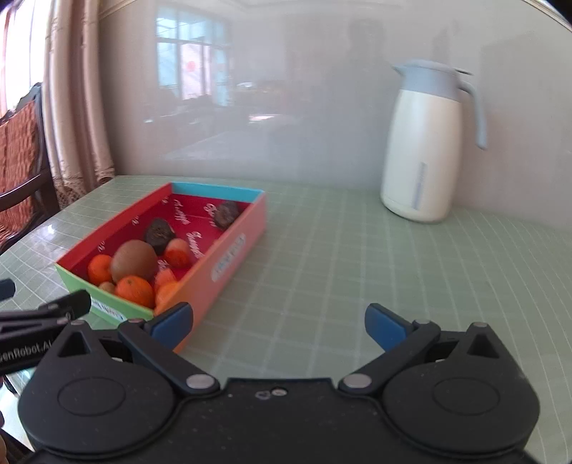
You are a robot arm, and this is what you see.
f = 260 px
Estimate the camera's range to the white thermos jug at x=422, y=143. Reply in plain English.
The depth is 34 centimetres.
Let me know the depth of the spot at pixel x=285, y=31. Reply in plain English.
40 centimetres from the camera.
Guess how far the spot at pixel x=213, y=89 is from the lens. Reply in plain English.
That's 50 centimetres.
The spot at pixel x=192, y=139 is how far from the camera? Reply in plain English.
Roughly 58 centimetres from the viewpoint.
